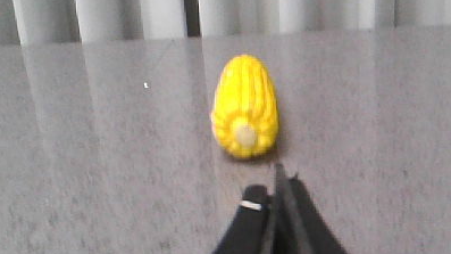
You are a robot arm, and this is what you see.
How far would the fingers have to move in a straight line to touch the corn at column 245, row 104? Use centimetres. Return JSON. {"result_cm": 28.9}
